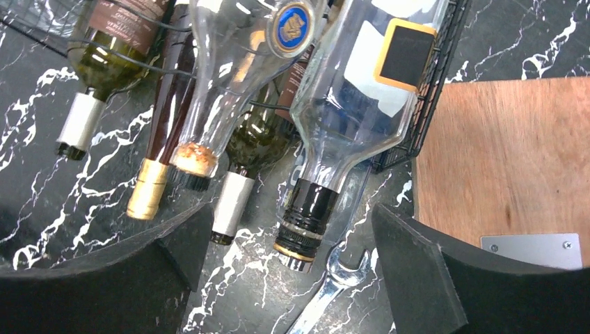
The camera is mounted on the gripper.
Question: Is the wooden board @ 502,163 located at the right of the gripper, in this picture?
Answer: yes

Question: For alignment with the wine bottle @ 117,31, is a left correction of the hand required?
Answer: yes

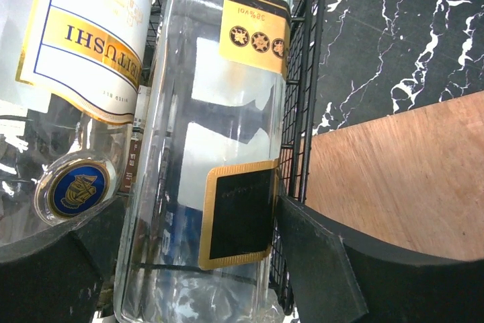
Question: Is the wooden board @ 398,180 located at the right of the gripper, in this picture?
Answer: yes

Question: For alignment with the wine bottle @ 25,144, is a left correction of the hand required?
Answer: yes

